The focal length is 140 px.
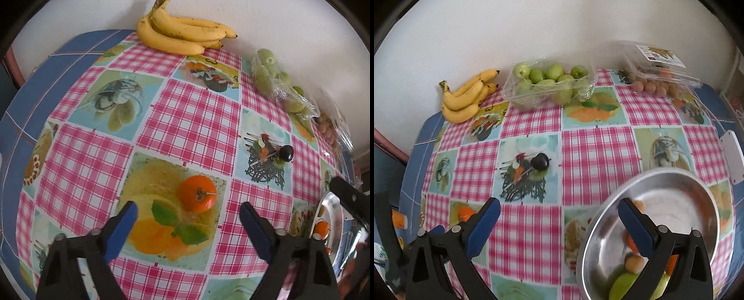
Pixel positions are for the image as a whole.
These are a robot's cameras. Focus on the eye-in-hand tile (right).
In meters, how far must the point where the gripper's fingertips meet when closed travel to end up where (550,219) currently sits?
0.080

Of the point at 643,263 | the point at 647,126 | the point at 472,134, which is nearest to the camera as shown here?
the point at 643,263

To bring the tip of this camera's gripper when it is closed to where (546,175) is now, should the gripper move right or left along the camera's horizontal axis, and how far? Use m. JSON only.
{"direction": "left", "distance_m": 0.020}

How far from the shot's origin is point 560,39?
25.0 centimetres

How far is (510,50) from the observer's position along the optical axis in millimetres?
270

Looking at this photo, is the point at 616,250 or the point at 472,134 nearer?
the point at 616,250

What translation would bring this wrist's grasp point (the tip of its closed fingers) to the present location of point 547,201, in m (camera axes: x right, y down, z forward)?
(-0.016, 0.027, 0.072)

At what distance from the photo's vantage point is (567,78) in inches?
10.10

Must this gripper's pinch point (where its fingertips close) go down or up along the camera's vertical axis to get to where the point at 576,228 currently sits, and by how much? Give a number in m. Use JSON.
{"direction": "down", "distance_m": 0.060}

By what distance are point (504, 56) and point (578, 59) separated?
193mm

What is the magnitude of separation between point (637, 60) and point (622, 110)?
11.3cm

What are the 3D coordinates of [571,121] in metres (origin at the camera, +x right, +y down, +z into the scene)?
(0.024, -0.066, 0.249)

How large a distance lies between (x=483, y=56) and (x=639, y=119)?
0.412m

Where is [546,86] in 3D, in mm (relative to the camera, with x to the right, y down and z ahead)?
(-20, -127, 228)

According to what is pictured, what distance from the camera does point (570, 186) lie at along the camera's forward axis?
20.5cm

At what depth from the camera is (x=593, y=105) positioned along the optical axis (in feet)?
0.845

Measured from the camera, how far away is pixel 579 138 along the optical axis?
233 mm

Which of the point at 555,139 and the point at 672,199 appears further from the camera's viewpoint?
the point at 555,139

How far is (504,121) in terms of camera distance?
288 mm

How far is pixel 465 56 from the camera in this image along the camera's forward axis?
0.847 feet

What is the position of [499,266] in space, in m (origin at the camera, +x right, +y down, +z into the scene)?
(-0.095, 0.177, 0.167)

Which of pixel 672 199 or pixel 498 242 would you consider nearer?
pixel 672 199

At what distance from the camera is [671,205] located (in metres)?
0.155

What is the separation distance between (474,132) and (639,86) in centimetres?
39.4

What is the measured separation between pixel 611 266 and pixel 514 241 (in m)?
0.149

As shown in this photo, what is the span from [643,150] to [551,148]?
152 millimetres

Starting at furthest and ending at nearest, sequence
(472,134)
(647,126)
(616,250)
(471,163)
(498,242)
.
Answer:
(472,134)
(471,163)
(647,126)
(498,242)
(616,250)
